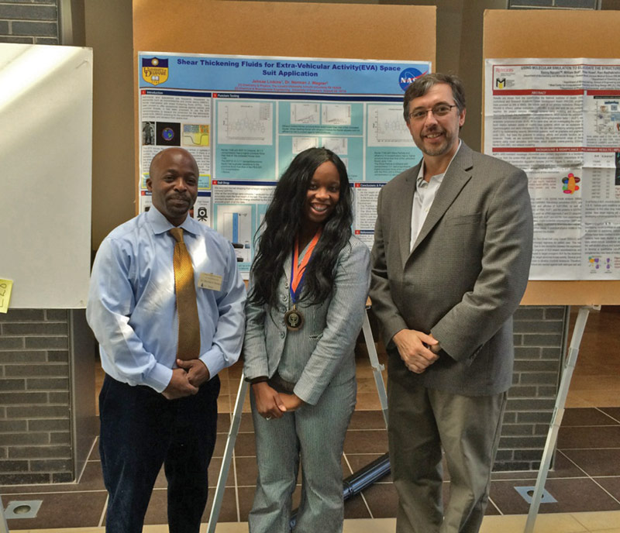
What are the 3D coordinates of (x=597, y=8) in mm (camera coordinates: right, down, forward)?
(1458, -1305, 2969)

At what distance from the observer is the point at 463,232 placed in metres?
1.75

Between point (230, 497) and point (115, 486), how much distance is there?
1142mm

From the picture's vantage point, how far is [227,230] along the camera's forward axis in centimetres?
238

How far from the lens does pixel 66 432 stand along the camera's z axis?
2.92m

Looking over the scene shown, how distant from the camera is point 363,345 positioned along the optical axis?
5.56 metres

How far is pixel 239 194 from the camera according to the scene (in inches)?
93.3

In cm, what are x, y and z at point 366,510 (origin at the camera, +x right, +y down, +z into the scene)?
(26, 111, 268)

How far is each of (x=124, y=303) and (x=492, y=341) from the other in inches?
43.7

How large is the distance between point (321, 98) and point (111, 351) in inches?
52.1

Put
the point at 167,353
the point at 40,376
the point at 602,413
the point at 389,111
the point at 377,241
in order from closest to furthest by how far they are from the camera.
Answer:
the point at 167,353
the point at 377,241
the point at 389,111
the point at 40,376
the point at 602,413

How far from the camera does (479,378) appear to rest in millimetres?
1788

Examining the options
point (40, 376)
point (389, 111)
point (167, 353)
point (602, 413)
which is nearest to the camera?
point (167, 353)

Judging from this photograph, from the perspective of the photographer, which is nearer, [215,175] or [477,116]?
[215,175]

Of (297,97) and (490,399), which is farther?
(297,97)

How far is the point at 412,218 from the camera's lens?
189 centimetres

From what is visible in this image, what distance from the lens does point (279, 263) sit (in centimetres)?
181

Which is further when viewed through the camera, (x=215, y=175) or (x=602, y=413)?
(x=602, y=413)

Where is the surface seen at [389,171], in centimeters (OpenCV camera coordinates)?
(33, -39, 244)

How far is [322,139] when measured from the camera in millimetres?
2398

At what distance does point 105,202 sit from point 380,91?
4.16 metres

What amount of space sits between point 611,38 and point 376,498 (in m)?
2.28

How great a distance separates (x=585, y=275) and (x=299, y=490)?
1.69 meters
